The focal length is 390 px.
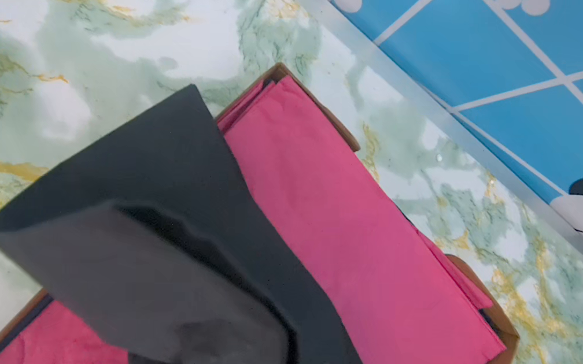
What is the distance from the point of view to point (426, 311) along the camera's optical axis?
23.0 cm

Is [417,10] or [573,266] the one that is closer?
[417,10]

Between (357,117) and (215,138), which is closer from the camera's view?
(215,138)

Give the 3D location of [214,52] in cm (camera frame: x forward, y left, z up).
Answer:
(24.8, 4.9, 7.8)

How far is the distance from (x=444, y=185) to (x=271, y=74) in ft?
0.56

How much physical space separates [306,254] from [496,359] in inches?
5.45

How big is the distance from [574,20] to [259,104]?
186 mm

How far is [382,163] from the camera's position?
0.28 metres

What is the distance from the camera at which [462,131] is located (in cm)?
32.9

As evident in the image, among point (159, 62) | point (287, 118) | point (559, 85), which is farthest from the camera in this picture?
point (559, 85)

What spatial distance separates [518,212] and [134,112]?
0.30 meters

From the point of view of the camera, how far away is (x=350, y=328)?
0.699ft

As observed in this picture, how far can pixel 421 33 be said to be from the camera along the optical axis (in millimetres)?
288

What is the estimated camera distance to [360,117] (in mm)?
281

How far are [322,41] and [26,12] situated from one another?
18.2 cm

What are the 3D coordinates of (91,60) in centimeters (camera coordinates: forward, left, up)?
(22.2, 11.5, 6.6)

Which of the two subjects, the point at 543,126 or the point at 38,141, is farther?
the point at 543,126

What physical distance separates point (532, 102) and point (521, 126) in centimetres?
2.7

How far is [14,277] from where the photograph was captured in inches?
7.76

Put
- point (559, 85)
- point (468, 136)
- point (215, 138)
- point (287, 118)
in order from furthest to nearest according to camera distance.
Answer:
point (468, 136)
point (559, 85)
point (287, 118)
point (215, 138)

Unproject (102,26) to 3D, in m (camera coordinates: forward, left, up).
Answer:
(0.226, 0.111, 0.086)

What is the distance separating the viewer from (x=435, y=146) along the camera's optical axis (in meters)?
0.30

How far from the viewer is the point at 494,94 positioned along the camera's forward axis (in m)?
0.30
